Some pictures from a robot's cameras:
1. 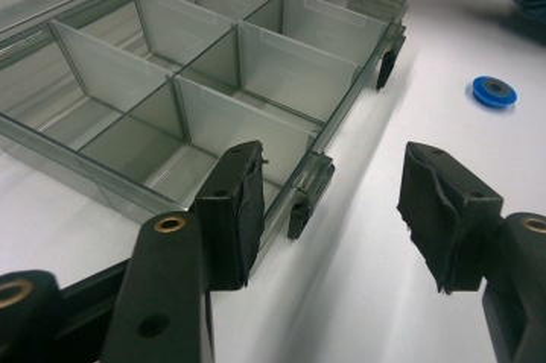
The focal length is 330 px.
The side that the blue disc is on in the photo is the right.
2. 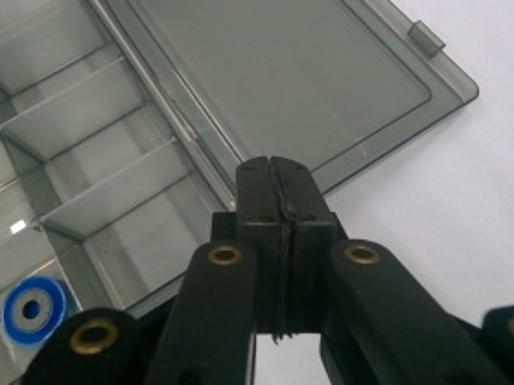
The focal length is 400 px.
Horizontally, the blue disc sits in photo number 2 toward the left.
